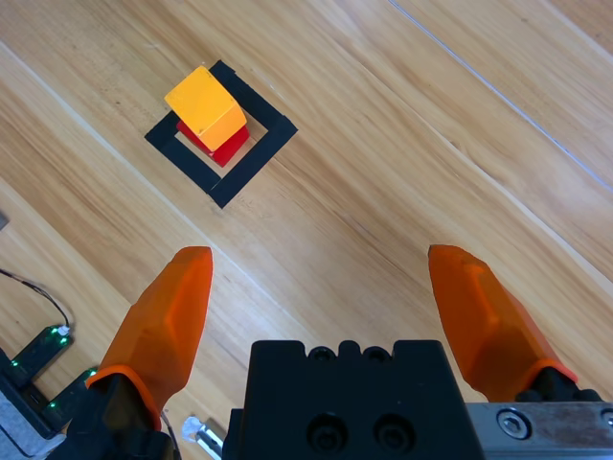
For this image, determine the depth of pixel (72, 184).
about 34.7 cm

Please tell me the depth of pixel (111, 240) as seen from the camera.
about 34.3 cm

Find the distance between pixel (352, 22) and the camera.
about 35.8 cm

